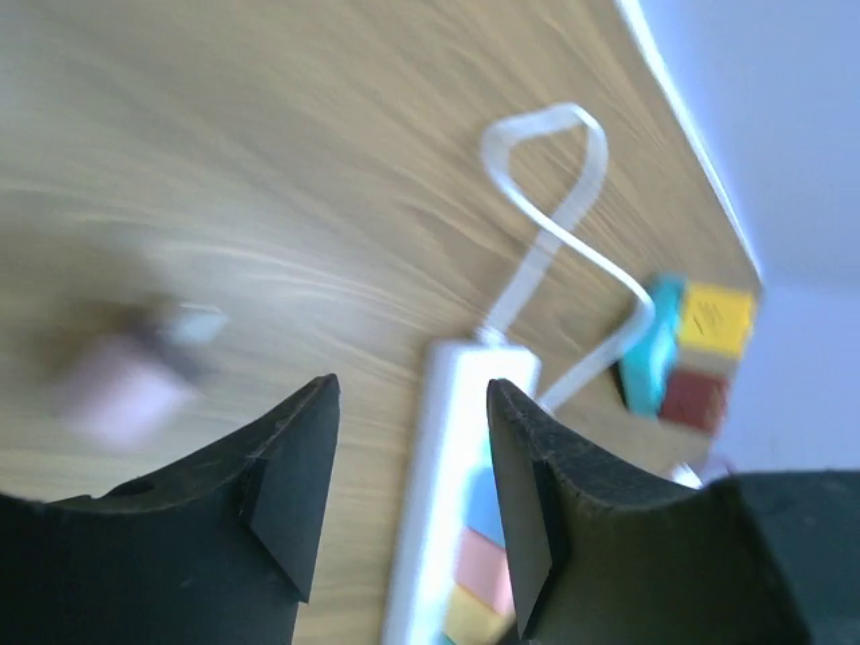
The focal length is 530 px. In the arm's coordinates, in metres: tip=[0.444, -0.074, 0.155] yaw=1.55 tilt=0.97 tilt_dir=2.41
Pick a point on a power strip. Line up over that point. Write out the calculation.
Power strip: at (461, 366)
Going straight down, the gripper lands at: (218, 321)
Gap right in the picture ≈ 0.139 m
Gap up in the picture ≈ -0.046 m
Picture right, in the arm's axes = (cos(yaw), sin(yaw)) = (cos(1.55), sin(1.55)) = (0.021, 1.000)
Picture up, in the arm's axes = (-sin(yaw), cos(yaw)) = (-1.000, 0.021)
Move = gap right · picture right + gap up · picture up = 0.139 · (0.021, 1.000) + (-0.046) · (-1.000, 0.021) = (0.049, 0.138) m
Goal = tip + move = (0.444, -0.074) + (0.049, 0.138) = (0.493, 0.064) m
Distance to move = √(0.049² + 0.138²) = 0.146 m
Lined up before moving (within 0.02 m)? 0.146 ≥ 0.02, so no
